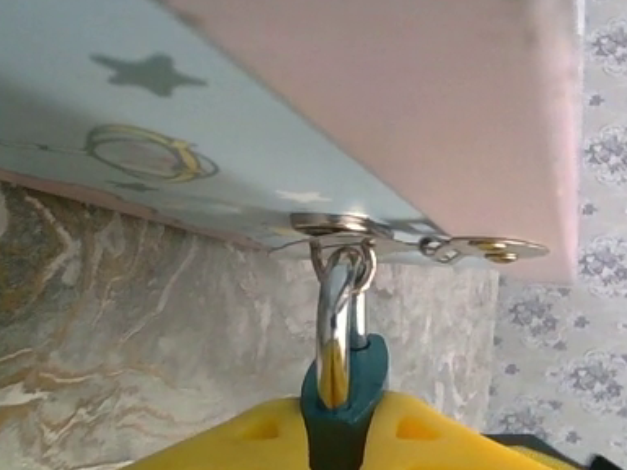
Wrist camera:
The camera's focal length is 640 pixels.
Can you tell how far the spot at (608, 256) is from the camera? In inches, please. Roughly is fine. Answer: 23 in
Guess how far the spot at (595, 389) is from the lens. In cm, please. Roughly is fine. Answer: 59 cm
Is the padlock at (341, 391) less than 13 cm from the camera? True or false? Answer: true
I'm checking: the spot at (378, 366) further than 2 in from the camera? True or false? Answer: true
